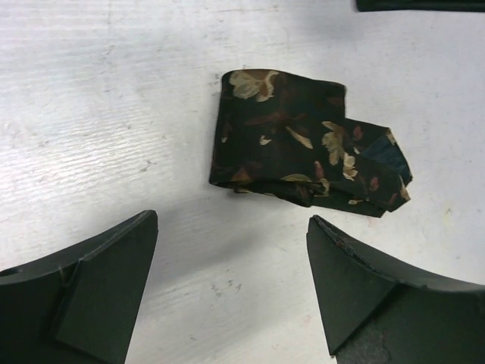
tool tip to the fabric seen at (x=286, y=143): 57 mm
